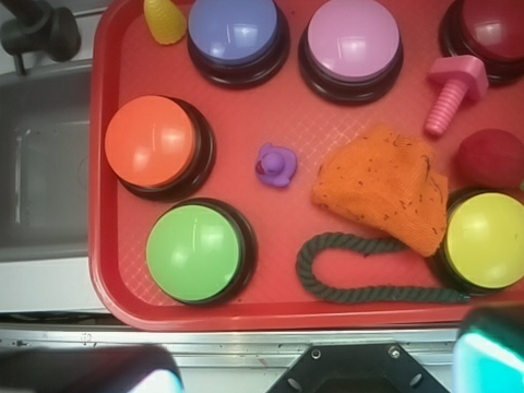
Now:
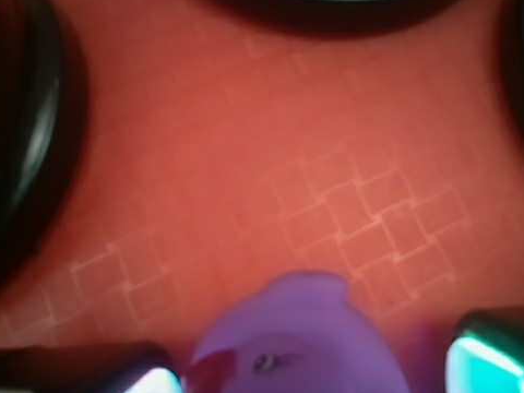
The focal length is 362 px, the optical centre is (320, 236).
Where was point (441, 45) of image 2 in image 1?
[286, 75]
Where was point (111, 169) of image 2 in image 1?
[223, 138]
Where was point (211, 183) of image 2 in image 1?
[247, 131]
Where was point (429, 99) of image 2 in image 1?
[288, 91]
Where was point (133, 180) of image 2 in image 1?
[229, 138]
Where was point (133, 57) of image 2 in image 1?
[215, 110]
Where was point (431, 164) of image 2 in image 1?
[294, 106]
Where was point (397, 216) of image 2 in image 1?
[290, 122]
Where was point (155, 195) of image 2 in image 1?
[236, 139]
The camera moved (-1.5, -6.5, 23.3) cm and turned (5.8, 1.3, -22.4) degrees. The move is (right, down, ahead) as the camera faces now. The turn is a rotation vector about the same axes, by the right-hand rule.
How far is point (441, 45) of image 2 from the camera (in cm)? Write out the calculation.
In image 1: (286, 75)
Lens distortion: too large to triangulate
Depth ≈ 7.7 cm
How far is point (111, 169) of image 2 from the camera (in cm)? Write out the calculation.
In image 1: (223, 138)
Lens distortion: too large to triangulate
Depth ≈ 6.9 cm
